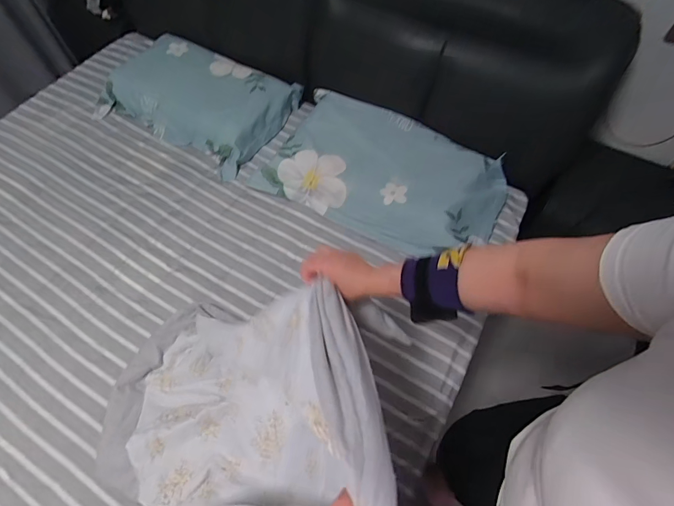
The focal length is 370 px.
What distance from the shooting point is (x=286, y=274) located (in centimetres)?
105.3

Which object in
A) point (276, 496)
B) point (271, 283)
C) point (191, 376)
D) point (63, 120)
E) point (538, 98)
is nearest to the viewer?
point (276, 496)

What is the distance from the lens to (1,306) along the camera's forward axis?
1.01 meters

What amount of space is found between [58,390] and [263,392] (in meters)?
0.59

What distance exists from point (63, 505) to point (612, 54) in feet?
5.67

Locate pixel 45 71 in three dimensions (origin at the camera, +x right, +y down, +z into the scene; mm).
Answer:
(-1641, -1021, 2098)

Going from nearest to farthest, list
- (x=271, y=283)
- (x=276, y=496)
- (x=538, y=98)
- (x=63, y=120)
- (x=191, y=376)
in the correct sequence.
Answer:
(x=276, y=496) → (x=191, y=376) → (x=271, y=283) → (x=538, y=98) → (x=63, y=120)

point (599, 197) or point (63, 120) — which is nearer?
point (599, 197)

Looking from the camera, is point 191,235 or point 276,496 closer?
point 276,496

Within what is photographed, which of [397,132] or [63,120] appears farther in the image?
[63,120]

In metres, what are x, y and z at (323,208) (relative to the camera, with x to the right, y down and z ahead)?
(-0.042, -0.136, 1.147)

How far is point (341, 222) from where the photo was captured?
1.13 meters

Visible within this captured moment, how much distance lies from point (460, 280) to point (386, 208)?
611 mm

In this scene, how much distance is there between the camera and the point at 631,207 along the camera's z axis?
1186mm

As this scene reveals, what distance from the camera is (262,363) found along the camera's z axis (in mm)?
689

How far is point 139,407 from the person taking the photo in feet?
2.89

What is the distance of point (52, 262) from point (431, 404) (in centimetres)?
112.9

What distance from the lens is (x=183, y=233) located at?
1.13m

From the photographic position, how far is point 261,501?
635 mm

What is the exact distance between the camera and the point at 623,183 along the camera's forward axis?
116.6cm

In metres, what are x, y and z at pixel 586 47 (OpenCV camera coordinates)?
(0.675, -0.554, 1.007)

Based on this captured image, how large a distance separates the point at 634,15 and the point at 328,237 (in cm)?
97.4

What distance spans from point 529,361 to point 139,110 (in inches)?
70.16
